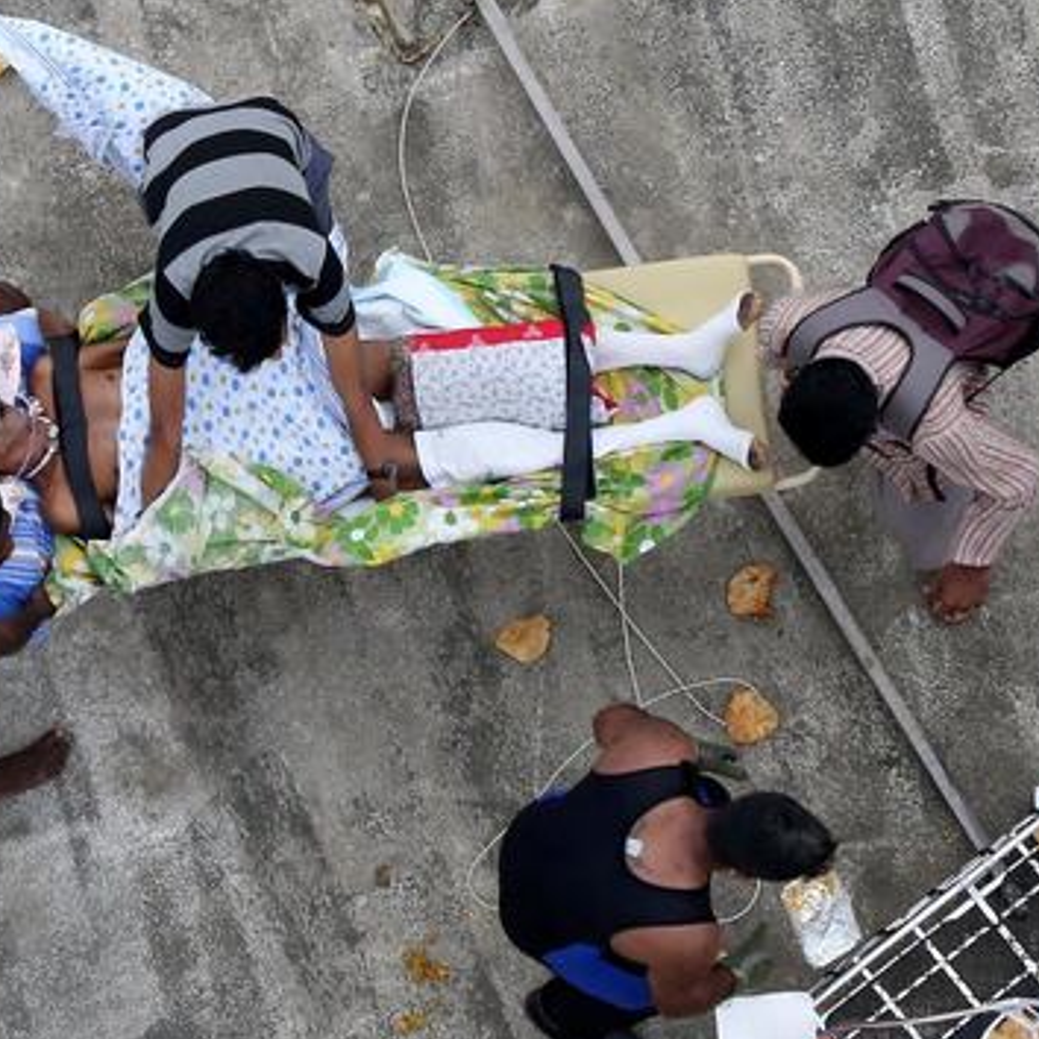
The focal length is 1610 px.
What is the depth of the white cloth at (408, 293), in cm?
411.7
